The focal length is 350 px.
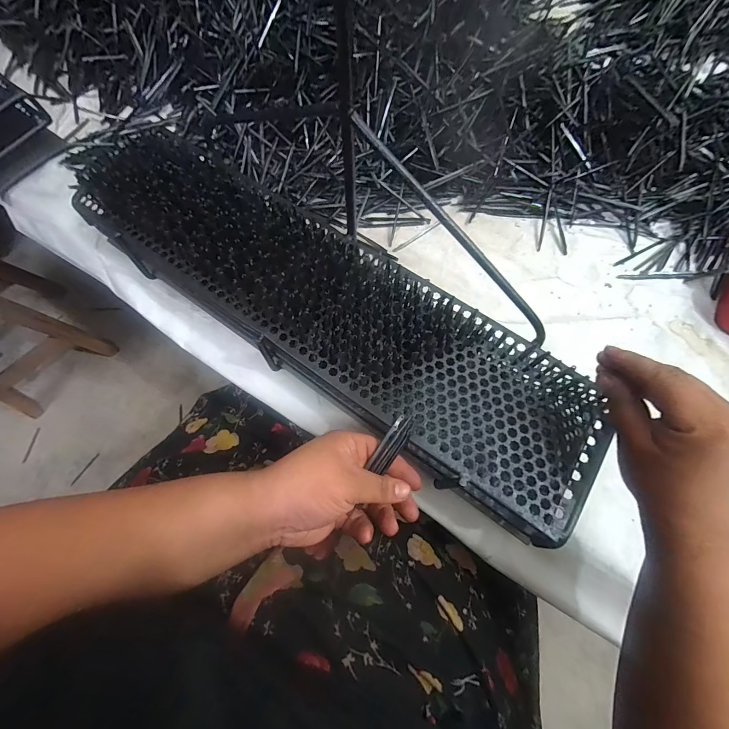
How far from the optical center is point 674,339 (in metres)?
0.415

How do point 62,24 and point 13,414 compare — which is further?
point 13,414

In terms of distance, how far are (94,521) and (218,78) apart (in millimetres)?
574

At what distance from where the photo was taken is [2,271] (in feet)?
3.070

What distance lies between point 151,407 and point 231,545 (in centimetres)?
82.3

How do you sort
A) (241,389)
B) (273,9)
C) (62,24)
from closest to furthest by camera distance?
(241,389)
(273,9)
(62,24)

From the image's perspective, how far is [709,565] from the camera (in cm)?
21.7

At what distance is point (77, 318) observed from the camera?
992 millimetres

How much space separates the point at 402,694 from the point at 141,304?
498 millimetres

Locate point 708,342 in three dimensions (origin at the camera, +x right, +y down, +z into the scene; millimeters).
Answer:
(408, -26, 409)

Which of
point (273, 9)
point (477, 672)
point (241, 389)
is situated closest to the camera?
point (477, 672)

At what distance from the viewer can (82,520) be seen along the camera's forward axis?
0.771 ft

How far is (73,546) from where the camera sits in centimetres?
22.4

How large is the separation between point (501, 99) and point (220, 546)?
57.5 centimetres

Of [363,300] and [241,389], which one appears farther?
[241,389]

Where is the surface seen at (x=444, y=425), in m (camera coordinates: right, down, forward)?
(0.070, 0.053, 0.301)

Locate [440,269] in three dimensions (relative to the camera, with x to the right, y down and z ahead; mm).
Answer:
(99, -124, 452)

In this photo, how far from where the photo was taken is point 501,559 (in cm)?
35.8

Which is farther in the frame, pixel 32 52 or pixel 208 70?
pixel 32 52

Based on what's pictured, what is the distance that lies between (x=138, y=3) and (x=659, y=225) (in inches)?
32.62

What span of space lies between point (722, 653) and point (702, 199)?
19.65 inches

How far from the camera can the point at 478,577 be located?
39.3cm

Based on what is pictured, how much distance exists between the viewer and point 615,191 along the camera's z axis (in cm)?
46.2
